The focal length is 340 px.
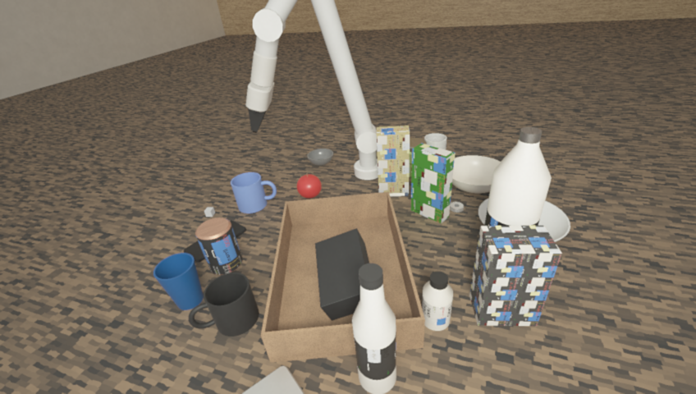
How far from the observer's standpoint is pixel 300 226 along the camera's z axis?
0.891 m

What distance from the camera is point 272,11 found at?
78.5cm

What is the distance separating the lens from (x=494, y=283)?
1.808ft

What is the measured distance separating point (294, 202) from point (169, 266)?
307 millimetres

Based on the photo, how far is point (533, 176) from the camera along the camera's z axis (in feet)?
1.785

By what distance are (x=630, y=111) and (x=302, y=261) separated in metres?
1.410

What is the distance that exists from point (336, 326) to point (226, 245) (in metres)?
0.321

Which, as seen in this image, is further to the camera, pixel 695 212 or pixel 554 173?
pixel 554 173

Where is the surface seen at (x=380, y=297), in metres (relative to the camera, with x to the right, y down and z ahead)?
(0.041, 0.127, 0.434)

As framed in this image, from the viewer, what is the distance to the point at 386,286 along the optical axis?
70.0cm

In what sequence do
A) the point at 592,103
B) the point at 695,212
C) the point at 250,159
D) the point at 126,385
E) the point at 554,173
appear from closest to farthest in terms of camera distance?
the point at 126,385
the point at 695,212
the point at 554,173
the point at 250,159
the point at 592,103

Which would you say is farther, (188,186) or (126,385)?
(188,186)

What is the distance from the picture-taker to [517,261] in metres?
0.522

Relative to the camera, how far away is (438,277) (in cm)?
57.3

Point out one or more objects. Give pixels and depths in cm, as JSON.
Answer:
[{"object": "bowl", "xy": [320, 155], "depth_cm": 120.9}, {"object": "mug", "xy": [231, 313], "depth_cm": 60.2}, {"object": "box", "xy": [393, 158], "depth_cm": 92.3}]

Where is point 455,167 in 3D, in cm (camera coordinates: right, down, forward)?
(32.2, -8.7, 102.7)

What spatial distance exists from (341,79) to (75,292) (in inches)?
31.48

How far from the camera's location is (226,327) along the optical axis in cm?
61.9
